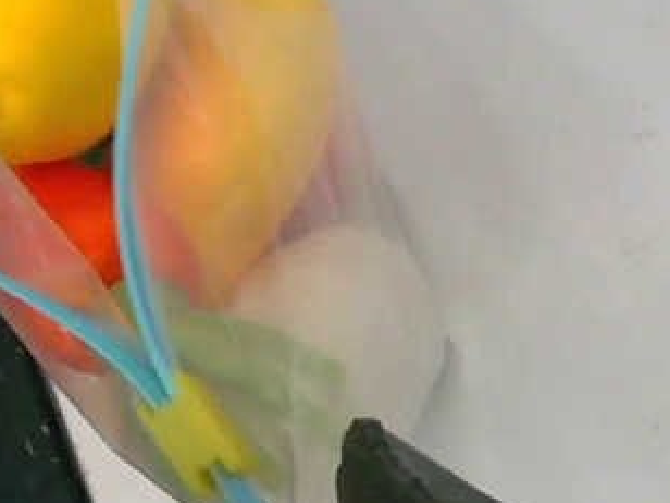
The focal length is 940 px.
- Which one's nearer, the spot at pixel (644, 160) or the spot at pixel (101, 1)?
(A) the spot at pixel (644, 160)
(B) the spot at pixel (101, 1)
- (B)
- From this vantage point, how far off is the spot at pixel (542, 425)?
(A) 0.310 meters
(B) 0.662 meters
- (A)
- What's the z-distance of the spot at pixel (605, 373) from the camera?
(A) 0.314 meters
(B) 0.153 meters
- (A)
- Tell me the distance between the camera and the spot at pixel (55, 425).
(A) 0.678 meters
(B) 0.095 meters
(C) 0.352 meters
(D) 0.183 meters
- (C)
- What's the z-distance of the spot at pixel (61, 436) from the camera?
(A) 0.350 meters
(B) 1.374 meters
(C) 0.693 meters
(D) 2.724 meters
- (A)
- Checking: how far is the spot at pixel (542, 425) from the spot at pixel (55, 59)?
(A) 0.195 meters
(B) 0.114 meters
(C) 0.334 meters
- (A)
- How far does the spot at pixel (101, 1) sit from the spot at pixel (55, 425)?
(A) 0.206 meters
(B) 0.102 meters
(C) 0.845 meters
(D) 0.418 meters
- (A)
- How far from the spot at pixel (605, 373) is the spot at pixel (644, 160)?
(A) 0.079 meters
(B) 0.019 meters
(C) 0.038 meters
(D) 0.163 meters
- (A)
